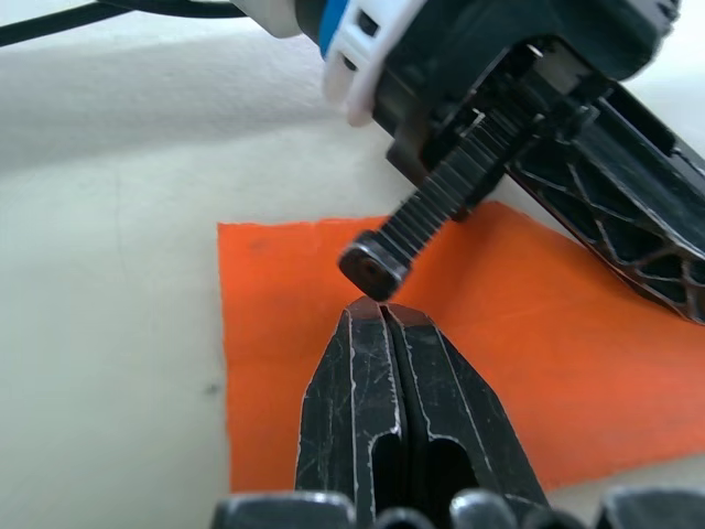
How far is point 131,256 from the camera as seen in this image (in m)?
0.116

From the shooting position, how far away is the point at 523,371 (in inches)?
3.96

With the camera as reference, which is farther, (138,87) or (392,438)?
(138,87)

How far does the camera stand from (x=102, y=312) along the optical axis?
0.107 m

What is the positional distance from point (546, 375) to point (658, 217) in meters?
0.042

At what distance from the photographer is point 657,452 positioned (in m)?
0.090

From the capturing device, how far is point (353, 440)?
5.6 centimetres

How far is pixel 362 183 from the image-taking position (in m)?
0.129

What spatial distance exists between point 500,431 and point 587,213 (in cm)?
6.3

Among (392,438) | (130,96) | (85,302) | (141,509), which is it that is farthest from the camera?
(130,96)

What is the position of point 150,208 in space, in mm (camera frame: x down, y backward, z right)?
(-15, -125, -59)

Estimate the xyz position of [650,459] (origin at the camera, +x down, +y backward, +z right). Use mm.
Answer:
(42, -90, 63)

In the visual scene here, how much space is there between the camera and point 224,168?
0.436 ft

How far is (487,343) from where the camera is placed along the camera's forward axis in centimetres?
10.4

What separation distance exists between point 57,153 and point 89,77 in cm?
3.6

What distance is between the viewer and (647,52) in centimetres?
8.0

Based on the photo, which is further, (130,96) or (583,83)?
(130,96)

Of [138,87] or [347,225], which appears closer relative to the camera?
[347,225]

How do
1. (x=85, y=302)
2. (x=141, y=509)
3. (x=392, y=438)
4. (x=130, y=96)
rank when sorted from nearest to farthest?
(x=392, y=438) < (x=141, y=509) < (x=85, y=302) < (x=130, y=96)

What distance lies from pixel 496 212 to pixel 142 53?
0.142 metres

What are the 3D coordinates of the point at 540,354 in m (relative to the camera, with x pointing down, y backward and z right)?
(0.022, -0.102, 0.045)

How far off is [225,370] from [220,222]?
43mm

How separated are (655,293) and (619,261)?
0.013 meters
